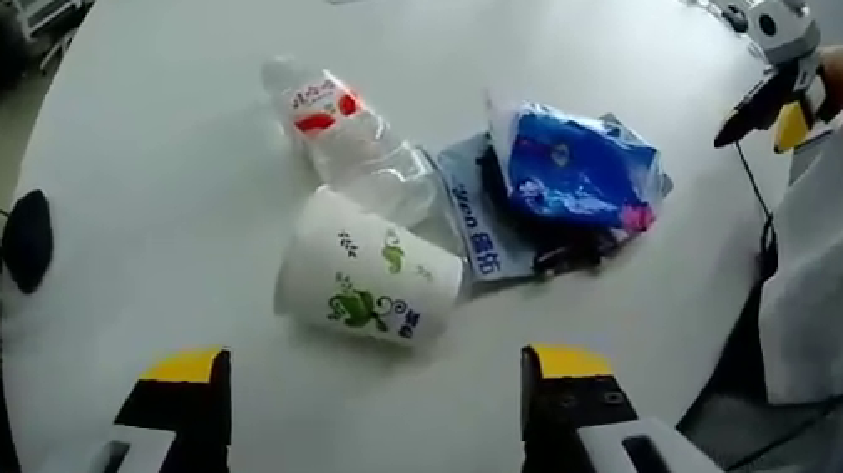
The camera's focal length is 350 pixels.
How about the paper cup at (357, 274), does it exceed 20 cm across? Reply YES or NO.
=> NO
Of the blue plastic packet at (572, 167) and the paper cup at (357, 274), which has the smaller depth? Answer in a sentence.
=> I'd say the paper cup.
